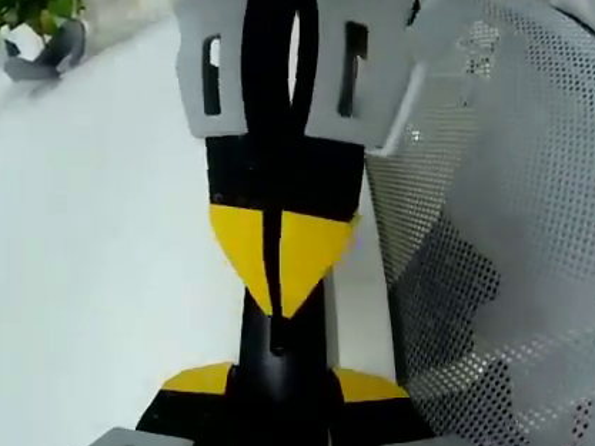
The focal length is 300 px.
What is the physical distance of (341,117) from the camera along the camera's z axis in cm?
7.9

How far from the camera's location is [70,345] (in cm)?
12.2

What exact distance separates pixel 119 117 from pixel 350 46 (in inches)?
10.55

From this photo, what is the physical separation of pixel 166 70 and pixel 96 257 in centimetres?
26.3

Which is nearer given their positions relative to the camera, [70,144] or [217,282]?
[217,282]

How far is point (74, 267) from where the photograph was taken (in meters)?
0.152

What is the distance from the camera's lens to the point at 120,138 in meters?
0.228

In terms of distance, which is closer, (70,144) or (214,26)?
(214,26)

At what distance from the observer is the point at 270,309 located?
123 millimetres

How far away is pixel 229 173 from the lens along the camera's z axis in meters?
0.098

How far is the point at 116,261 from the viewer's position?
0.157 meters

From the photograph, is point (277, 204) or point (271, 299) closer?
point (277, 204)

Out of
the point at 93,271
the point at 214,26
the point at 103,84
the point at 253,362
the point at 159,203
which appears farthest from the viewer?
the point at 103,84

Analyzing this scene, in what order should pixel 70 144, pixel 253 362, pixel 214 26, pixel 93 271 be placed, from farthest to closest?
pixel 70 144
pixel 93 271
pixel 253 362
pixel 214 26

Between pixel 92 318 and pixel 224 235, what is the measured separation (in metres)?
0.104

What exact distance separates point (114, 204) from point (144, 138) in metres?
0.074

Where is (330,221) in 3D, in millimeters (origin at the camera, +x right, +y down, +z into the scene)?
(10, 0, 92)

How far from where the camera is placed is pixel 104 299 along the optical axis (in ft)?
0.464

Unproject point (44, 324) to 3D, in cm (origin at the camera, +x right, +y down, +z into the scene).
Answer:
(-15.1, 6.2, 12.7)

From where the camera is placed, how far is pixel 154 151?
0.216 m

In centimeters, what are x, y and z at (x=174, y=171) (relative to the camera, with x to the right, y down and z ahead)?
(-8.8, -3.7, 20.2)

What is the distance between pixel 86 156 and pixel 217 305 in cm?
19.1

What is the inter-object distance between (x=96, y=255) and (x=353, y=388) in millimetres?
164
